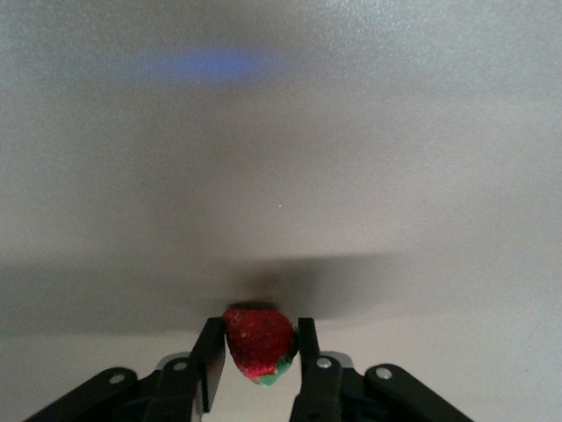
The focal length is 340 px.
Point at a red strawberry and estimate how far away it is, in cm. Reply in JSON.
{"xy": [259, 340], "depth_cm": 14.6}
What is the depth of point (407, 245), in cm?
15.1
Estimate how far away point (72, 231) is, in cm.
13.7
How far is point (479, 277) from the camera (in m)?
0.164
